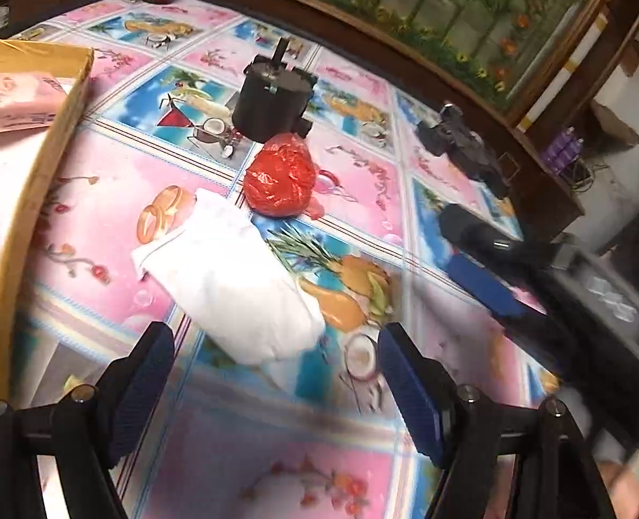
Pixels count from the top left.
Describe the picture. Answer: Black gripper jaws reach over a table with a colorful fruit-and-flower cloth, where a white cloth-like item, a red plastic bundle and a black cylindrical object lie near a yellow-edged box.
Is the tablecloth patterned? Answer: Yes, the tablecloth has a colorful pattern.
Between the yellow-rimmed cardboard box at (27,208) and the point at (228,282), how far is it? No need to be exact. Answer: 4 inches
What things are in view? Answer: White cloth-like item, red plastic bundle, black cylindrical object, yellow-edged box, gripper jaws, patterned tablecloth
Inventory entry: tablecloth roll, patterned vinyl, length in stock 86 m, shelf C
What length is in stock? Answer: 86 m
